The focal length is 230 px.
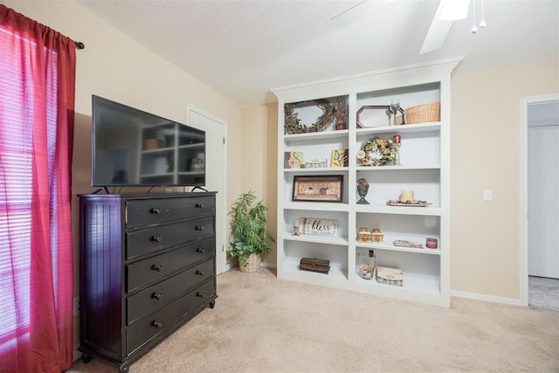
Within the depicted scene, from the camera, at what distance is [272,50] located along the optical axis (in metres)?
2.09

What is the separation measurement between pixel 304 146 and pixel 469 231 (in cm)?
214

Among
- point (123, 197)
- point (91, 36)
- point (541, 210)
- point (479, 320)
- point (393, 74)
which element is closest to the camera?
point (123, 197)

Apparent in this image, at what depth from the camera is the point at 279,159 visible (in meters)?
2.99

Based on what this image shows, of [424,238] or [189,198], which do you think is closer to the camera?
[189,198]

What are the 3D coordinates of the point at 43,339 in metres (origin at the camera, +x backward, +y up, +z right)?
(-1.28, -0.87, -1.34)

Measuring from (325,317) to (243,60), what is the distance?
2592mm

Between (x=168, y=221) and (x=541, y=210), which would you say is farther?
(x=541, y=210)

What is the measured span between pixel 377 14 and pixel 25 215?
2571 millimetres

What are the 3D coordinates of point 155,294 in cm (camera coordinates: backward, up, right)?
(-159, -76, -88)

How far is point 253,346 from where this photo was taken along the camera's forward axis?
167 cm

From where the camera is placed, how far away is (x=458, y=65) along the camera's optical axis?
2.34m

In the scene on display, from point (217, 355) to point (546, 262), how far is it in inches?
169

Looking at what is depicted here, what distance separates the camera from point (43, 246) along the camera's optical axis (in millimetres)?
1278

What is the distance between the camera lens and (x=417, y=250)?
2.38m

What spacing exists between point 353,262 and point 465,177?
5.08ft

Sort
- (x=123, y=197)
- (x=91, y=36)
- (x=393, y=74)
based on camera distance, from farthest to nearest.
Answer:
(x=393, y=74) > (x=91, y=36) > (x=123, y=197)

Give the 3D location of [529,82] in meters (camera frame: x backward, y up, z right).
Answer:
(-2.28, 1.05, 2.52)

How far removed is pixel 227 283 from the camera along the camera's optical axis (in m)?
2.79

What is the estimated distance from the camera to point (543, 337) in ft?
5.84

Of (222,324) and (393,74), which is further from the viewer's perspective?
(393,74)

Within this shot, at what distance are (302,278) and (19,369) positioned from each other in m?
2.36

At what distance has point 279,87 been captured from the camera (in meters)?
2.90
